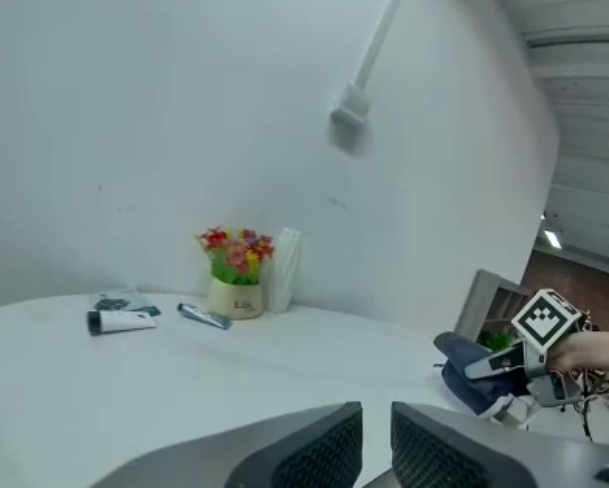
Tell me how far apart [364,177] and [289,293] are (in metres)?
0.407

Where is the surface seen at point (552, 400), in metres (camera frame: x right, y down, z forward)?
(0.322, 0.205, 0.151)

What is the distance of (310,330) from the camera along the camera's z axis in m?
0.540

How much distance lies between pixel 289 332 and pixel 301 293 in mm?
189

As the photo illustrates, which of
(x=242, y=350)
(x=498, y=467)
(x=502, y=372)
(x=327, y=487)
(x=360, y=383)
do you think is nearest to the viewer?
(x=498, y=467)

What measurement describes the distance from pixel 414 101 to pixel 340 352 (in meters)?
0.819

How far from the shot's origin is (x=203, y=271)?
1.936 feet

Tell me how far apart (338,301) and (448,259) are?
582 millimetres

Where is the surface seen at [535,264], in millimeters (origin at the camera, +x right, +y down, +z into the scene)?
(4563, 214, 3230)

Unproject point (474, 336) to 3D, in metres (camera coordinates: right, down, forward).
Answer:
(0.906, 0.492, 0.968)

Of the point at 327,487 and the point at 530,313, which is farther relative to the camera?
the point at 530,313

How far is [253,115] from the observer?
56.2cm

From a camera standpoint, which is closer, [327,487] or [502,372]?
[327,487]

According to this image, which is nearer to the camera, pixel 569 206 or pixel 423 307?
pixel 423 307

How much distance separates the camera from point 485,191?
3.084ft

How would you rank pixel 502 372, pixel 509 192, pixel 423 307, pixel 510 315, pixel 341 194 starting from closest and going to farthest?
1. pixel 502 372
2. pixel 341 194
3. pixel 423 307
4. pixel 509 192
5. pixel 510 315

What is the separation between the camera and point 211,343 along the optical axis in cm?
41.2

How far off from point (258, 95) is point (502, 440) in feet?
2.266

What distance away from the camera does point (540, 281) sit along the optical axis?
10.093 feet

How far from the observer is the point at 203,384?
0.305 m

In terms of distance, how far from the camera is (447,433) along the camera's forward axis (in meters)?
0.054

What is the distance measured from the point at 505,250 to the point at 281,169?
1.455 meters

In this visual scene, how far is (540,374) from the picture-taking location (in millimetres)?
172
